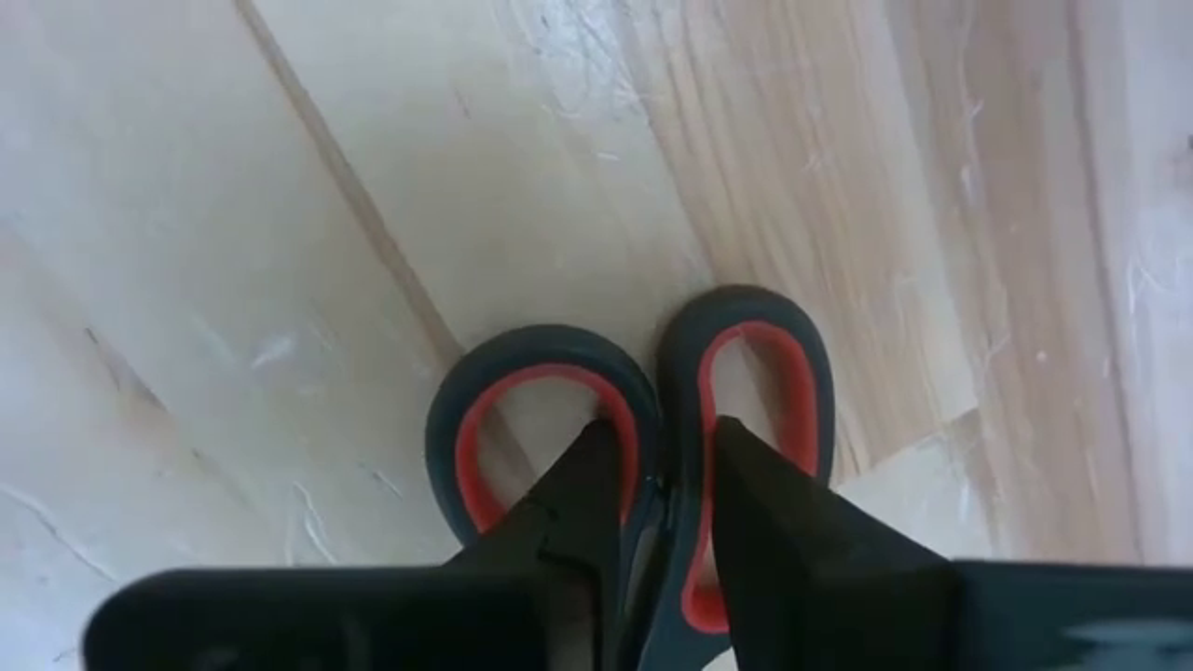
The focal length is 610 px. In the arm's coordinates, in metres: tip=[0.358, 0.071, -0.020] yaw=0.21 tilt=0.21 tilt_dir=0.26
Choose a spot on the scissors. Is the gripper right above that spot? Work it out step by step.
Scissors: pixel (673, 636)
Where the gripper would land: (660, 442)
Error right in the image ≈ 0.000 m
Error up in the image ≈ -0.031 m
Image right, in the arm's axes = (cos(yaw), sin(yaw)) = (cos(0.21), sin(0.21)) = (0.978, 0.208)
Image up, in the arm's axes = (-sin(yaw), cos(yaw)) = (-0.208, 0.978)
Move = error right × image right + error up × image up = 0.000 × (0.978, 0.208) + (-0.031) × (-0.208, 0.978) = (0.006, -0.030) m
Target = tip + move = (0.358, 0.071) + (0.006, -0.030) = (0.364, 0.041) m
Length of the move = √(0.006² + (-0.030)²) = 0.031 m
Lined up (within 0.02 m)? 0.031 ≥ 0.02, so no
